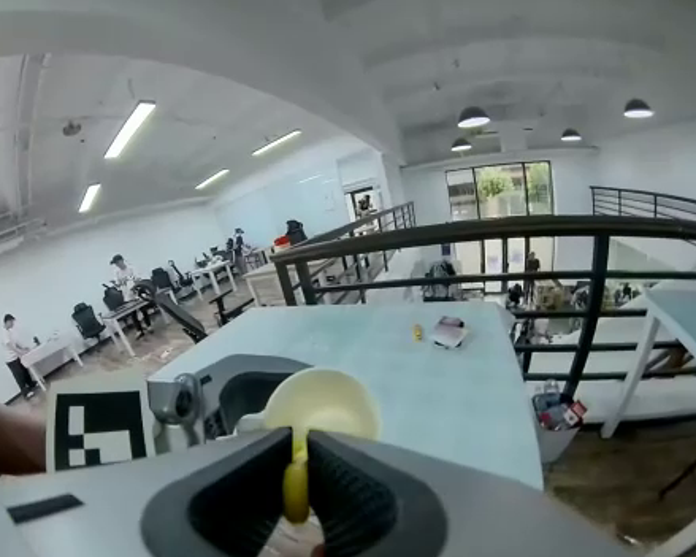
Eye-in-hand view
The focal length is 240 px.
Input: Depth order question: does pixel <520, 397> come after pixel <135, 197> going away from the camera?
(A) Yes (B) No
Output: (B) No
Input: What's the depth of pixel <241, 264> in this frame?
(A) 5.50 metres (B) 9.76 metres
Output: (A) 5.50 metres
Input: Camera distance of pixel <332, 243>?
(A) 1.15 metres (B) 0.71 metres (C) 1.85 metres (D) 2.97 metres
Output: (A) 1.15 metres
